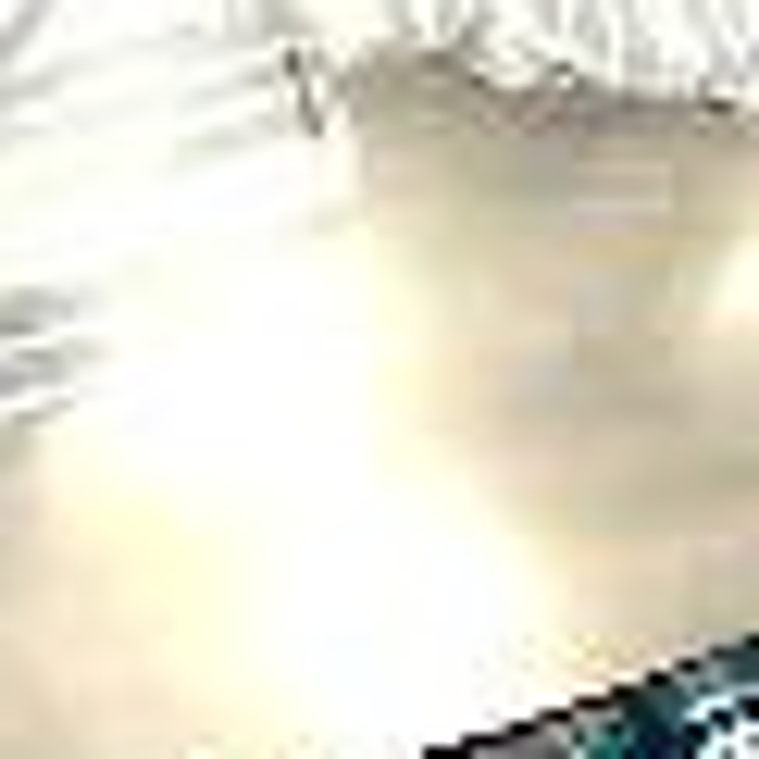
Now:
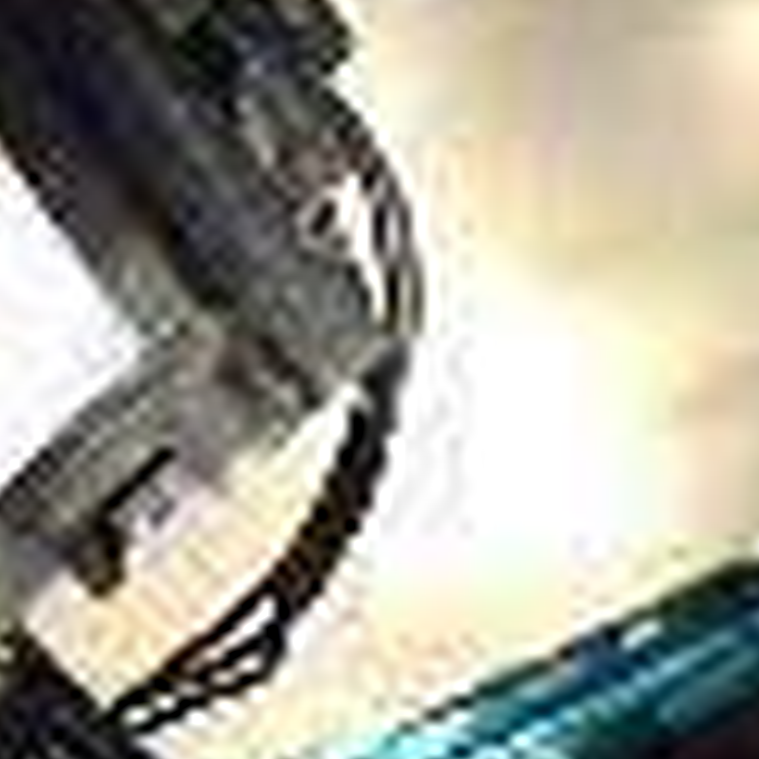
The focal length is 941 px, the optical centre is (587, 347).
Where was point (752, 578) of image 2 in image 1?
[687, 735]
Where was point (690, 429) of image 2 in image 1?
[624, 537]
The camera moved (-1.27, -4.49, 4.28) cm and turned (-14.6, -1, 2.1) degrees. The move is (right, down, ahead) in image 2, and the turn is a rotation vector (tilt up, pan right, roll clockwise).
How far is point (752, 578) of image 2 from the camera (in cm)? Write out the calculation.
Match in image 1: (687, 735)
Lens distortion: too large to triangulate
Estimated depth ≈ 48.2 cm
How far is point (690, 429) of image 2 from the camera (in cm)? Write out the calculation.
Match in image 1: (624, 537)
Lens distortion: small
With the camera's turn undone = (624, 537) rotated by (14.6, 1, -2.1) degrees = (642, 293)
Parallax in y = 293 - 429 = -136 px
Pixels from centre = 293 - 347 = -54 px
Depth = (focal length * move down - pixels from centre * move ahead) / parallax = (941 * (-4.49) - (-54) * 4.28) / (-136) = (-4225.09 - (-231.12)) / (-136) = -3993.97 / (-136) = 29.4 cm
